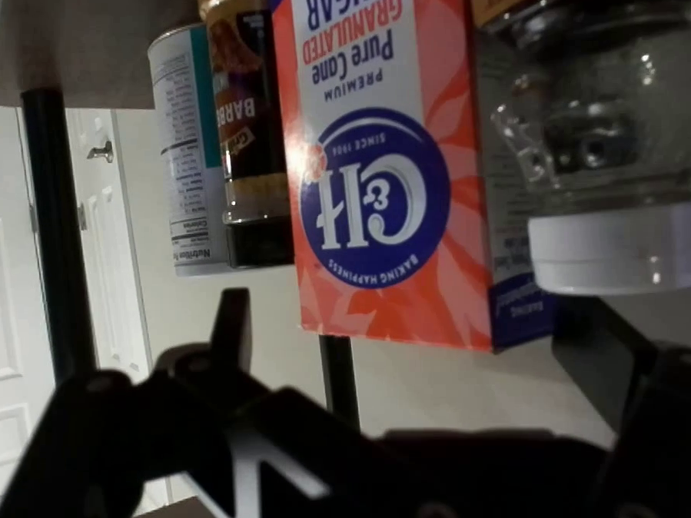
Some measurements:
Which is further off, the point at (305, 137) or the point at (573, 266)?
The point at (305, 137)
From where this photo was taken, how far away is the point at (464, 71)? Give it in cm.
16.2 cm
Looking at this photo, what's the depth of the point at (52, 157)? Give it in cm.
39.0 cm
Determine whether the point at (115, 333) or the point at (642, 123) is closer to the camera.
The point at (642, 123)
